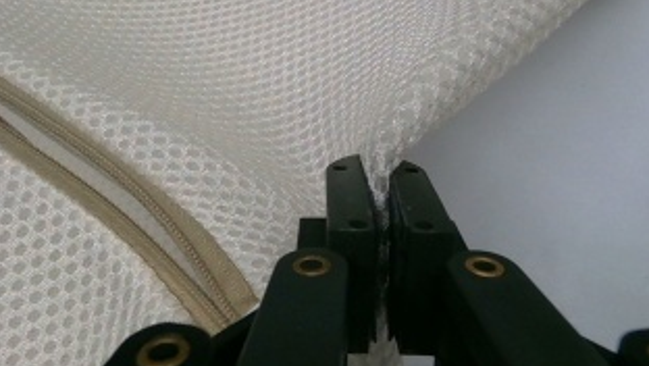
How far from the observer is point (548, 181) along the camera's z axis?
14.9 cm

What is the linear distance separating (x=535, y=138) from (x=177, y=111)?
0.123 meters

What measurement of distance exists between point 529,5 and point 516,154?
4.9 cm

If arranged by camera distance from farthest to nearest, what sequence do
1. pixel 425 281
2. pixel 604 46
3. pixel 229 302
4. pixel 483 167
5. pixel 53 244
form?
pixel 604 46
pixel 483 167
pixel 53 244
pixel 229 302
pixel 425 281

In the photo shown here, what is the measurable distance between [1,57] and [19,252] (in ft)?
0.260

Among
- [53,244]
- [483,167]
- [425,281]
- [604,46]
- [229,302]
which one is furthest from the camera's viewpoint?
[604,46]

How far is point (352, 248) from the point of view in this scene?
78 millimetres

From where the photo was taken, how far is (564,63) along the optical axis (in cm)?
17.2

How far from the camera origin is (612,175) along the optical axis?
0.148 m

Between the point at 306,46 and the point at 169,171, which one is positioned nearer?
the point at 169,171

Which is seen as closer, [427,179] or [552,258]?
[427,179]

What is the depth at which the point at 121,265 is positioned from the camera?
0.114m

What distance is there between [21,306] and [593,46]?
0.685 feet

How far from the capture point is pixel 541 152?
15.4cm

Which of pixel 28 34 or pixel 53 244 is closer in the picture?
pixel 53 244

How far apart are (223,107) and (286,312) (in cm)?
11.0

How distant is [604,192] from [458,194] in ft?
0.155

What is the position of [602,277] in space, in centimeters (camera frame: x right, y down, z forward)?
(8.3, 2.8, 13.2)

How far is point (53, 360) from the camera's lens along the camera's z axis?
10.3 centimetres

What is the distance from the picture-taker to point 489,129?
6.30 inches

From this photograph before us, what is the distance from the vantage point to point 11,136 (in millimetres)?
145

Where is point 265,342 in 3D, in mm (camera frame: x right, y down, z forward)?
(-7, 19, 55)

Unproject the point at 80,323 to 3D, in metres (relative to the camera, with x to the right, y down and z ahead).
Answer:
(-0.058, 0.033, 0.107)
